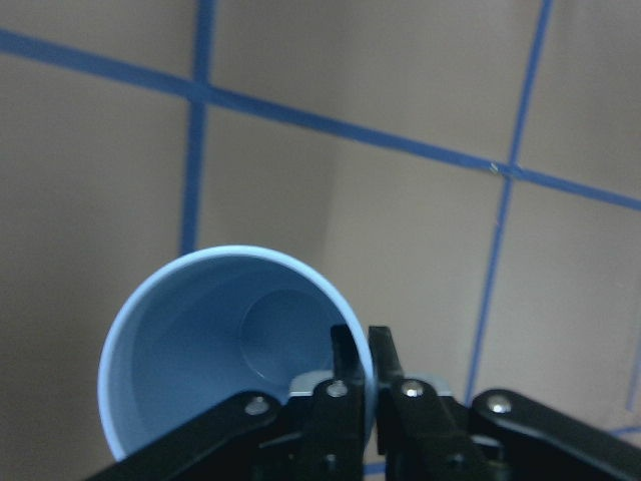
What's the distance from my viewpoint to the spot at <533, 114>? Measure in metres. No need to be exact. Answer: Estimated at 0.37 m.
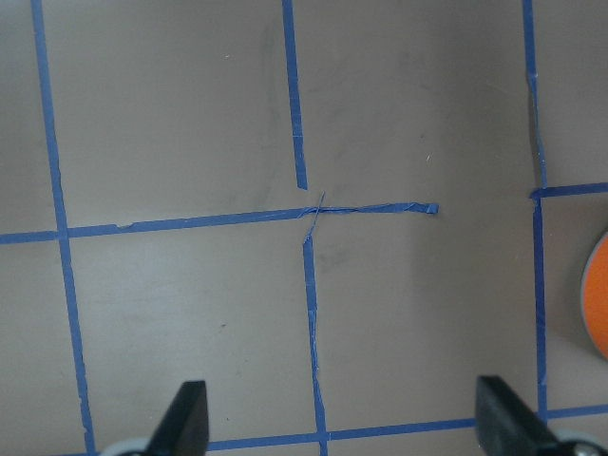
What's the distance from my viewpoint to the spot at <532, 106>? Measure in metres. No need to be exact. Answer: Estimated at 0.44 m.
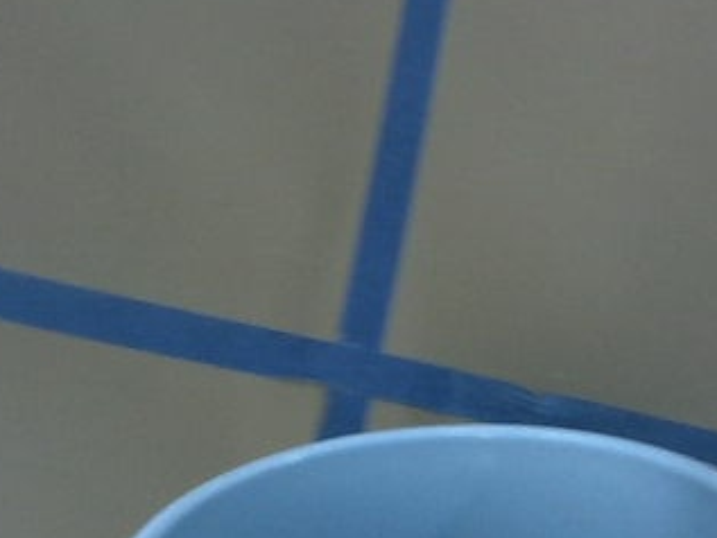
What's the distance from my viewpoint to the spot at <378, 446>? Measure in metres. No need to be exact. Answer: Estimated at 0.16 m.
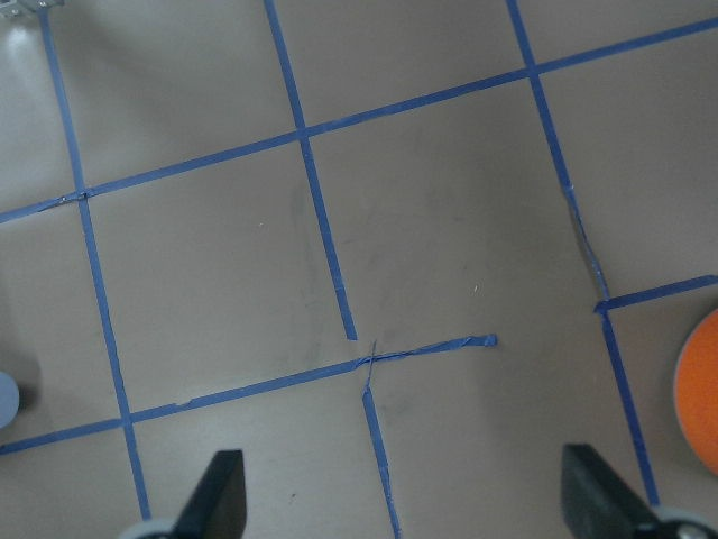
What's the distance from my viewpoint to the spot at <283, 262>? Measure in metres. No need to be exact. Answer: Estimated at 0.52 m.
